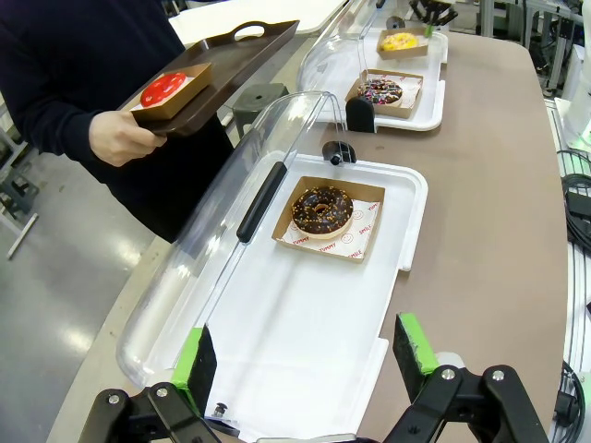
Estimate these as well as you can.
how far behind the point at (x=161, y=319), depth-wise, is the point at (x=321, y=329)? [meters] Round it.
0.12 m.
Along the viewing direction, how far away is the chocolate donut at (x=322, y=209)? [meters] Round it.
0.50 m.
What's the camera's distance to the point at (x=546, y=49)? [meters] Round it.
1.73 m.
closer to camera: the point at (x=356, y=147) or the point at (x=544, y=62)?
The point at (x=356, y=147).
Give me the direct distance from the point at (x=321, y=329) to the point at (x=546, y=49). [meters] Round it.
2.70 m.
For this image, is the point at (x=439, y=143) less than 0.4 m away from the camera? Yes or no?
No.
